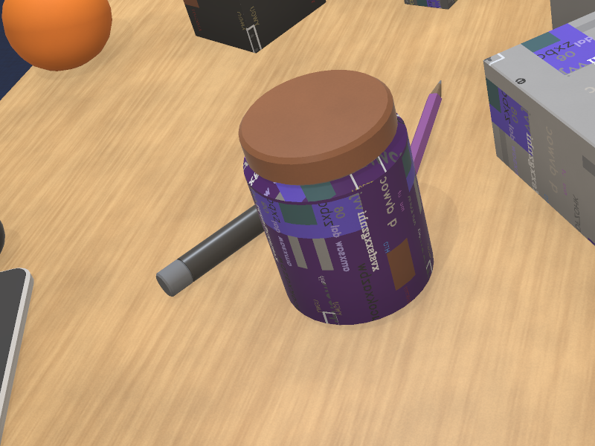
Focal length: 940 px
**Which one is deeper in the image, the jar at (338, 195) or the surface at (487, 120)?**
the surface at (487, 120)

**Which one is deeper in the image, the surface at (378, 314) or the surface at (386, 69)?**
the surface at (386, 69)

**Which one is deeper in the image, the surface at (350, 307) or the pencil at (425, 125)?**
the pencil at (425, 125)

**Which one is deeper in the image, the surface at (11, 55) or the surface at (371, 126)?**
the surface at (11, 55)

